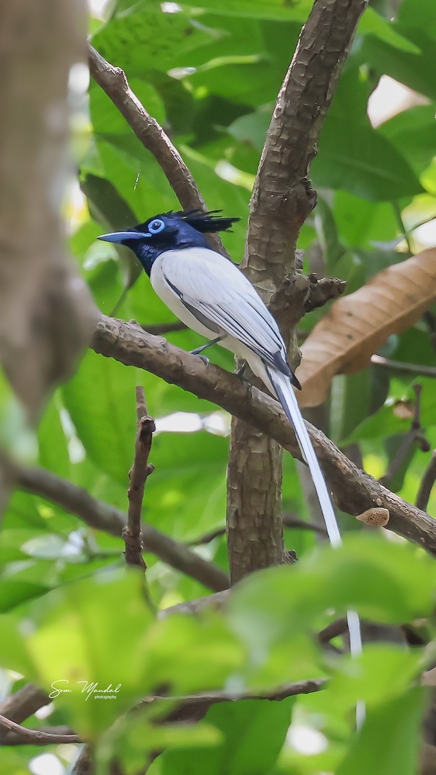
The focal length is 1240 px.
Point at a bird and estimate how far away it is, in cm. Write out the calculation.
Location: (226, 318)
Edges: (164, 214), (358, 651)
Size in the image = sqrt((358 - 164)^2 + (651 - 214)^2) = 478 px
Actual size: about 33.0 cm
Distance from the camera = focal length * actual size / size in the image = 1240 * 33.0 / 478 = 85.6 cm
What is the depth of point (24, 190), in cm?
39.8
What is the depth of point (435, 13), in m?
0.967
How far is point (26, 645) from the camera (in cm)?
41.7
